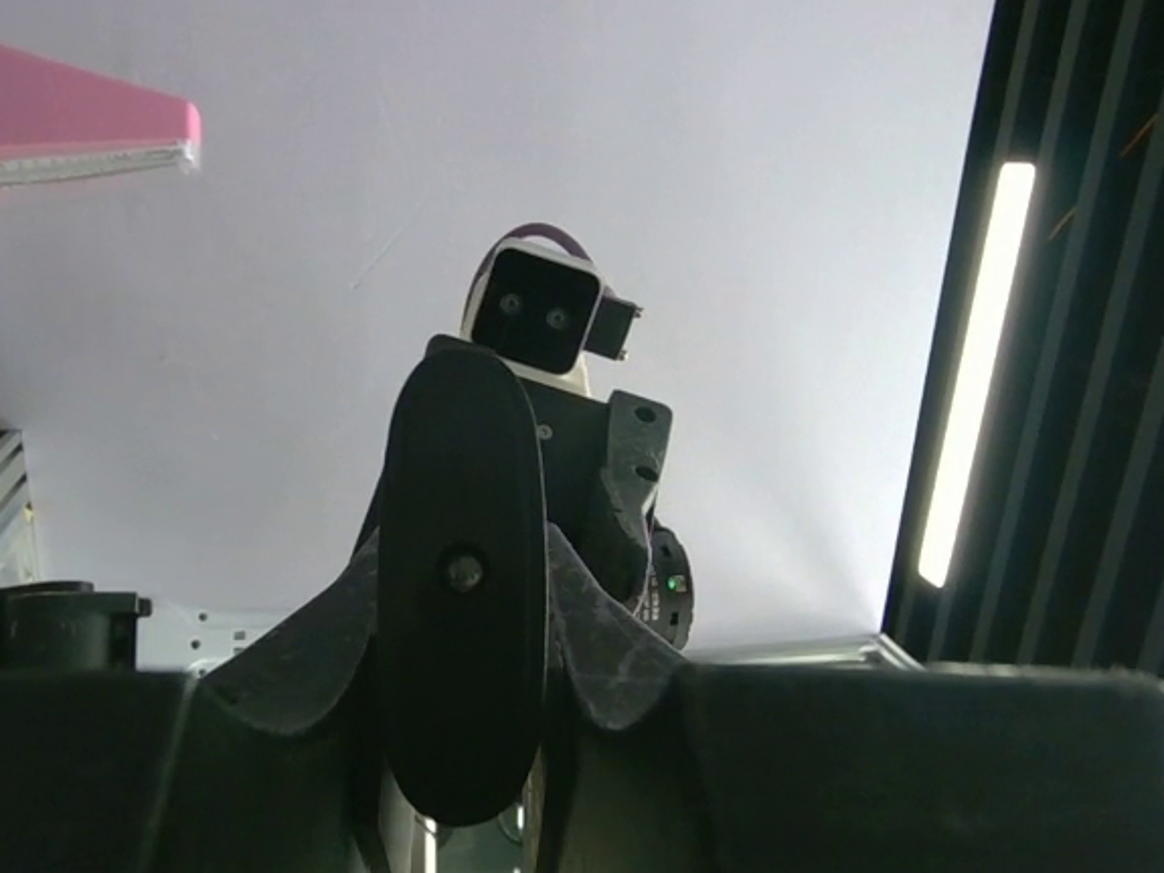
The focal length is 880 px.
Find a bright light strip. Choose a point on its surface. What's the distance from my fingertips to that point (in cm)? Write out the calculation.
Where the fingertips would meet: pixel (460, 529), depth ≈ 14.9 cm
Bright light strip: pixel (1013, 195), depth ≈ 230.3 cm
Ahead = object depth − fingertip depth = 230.3 − 14.9 = 215.4 cm
Right of the fingertips ≈ 142.1 cm
Down from the fingertips ≈ -61.8 cm
Total distance = √(ahead² + right² + down²) = √(215.4² + 142.1² + (-61.8)²) = 265.3 cm
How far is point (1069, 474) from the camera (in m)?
2.19
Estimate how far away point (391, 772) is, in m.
0.08
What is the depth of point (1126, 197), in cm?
208.8
